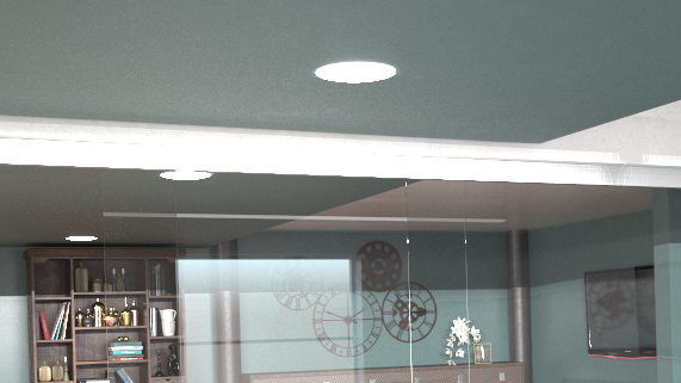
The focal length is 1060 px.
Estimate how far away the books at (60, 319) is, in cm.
921.8
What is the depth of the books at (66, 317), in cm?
923.3
